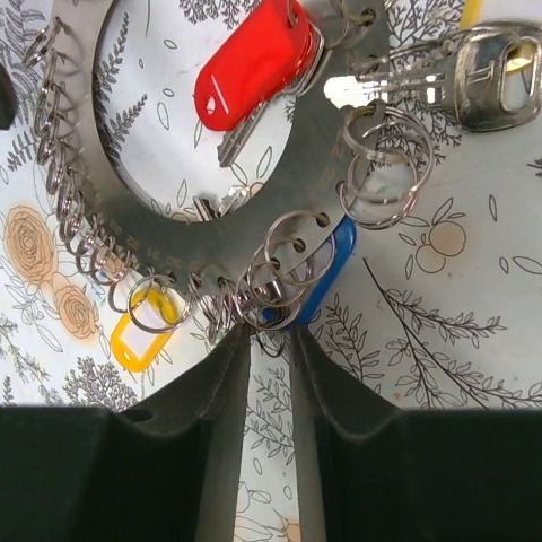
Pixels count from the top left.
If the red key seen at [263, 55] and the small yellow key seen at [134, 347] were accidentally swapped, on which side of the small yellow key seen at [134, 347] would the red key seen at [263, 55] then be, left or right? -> left
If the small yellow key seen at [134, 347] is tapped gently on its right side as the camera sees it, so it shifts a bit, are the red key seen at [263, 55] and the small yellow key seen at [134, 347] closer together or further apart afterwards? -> further apart
